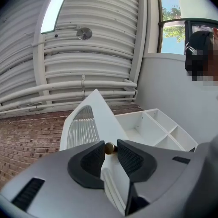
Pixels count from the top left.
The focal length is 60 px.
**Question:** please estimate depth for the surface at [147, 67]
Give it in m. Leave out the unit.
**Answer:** 1.062

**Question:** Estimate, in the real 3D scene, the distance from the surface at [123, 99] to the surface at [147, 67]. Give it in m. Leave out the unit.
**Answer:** 0.846

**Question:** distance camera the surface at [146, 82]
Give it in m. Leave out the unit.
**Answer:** 1.148

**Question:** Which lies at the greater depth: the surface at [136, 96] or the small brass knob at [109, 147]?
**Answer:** surface at [136, 96]

